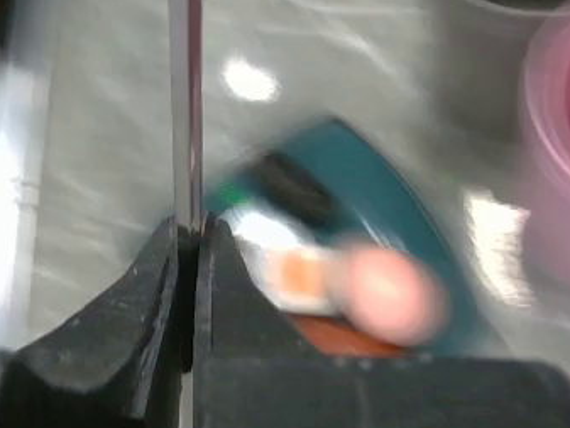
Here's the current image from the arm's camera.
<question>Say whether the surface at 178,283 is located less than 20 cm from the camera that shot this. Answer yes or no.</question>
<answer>Yes.</answer>
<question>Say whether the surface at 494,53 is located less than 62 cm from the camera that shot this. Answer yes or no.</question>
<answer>Yes.</answer>
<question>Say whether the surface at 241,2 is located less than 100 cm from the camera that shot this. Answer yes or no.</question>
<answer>Yes.</answer>
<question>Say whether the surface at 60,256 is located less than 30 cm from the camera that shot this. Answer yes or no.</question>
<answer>No.</answer>
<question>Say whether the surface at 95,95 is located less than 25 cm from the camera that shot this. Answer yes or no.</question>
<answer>No.</answer>
